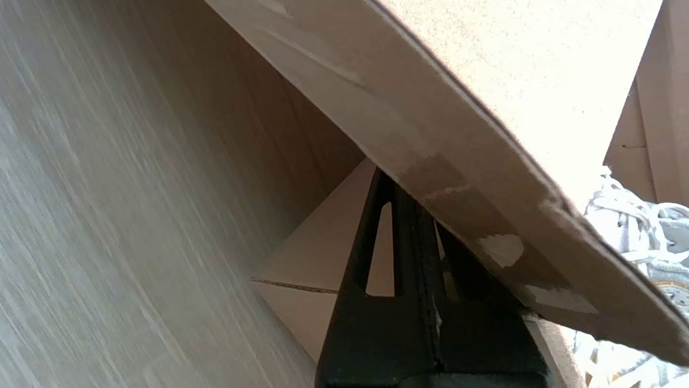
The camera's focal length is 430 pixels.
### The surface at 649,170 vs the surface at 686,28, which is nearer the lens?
the surface at 686,28

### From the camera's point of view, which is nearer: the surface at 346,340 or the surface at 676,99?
the surface at 346,340

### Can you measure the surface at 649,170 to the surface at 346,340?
about 0.353 m

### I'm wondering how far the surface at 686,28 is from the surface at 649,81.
about 0.040 m

